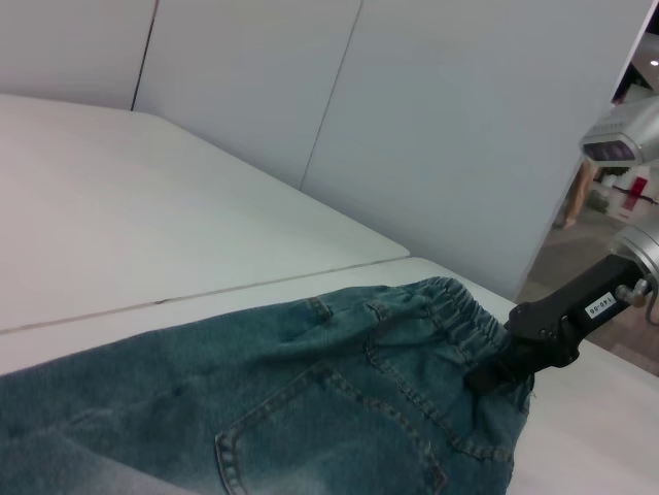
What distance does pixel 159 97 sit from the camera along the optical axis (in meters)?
1.175

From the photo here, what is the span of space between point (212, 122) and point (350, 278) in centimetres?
55.0

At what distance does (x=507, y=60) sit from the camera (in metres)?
0.871

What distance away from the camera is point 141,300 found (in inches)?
19.34

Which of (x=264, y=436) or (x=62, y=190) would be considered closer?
(x=264, y=436)

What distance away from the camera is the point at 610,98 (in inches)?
31.91

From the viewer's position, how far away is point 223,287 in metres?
0.566

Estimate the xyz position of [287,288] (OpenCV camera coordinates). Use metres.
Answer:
(-0.034, 0.037, 0.615)

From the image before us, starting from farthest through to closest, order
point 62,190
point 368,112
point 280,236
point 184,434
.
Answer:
point 368,112, point 280,236, point 62,190, point 184,434

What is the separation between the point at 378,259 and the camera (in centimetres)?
80.2

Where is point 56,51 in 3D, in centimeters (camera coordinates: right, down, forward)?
(-42.5, -31.8, 101.0)

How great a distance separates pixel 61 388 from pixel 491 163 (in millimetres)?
693

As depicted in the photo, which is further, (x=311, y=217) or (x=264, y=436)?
(x=311, y=217)

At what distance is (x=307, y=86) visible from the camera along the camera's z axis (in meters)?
1.034

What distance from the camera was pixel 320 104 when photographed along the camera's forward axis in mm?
1023

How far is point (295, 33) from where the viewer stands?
104.0 cm

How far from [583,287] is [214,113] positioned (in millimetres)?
798

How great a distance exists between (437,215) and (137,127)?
0.513 meters

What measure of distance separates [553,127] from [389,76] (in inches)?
10.12

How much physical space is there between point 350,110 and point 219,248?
17.13 inches

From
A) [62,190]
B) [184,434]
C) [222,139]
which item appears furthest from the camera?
[222,139]

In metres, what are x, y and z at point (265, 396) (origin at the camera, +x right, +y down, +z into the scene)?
(-0.036, 0.092, 0.397)
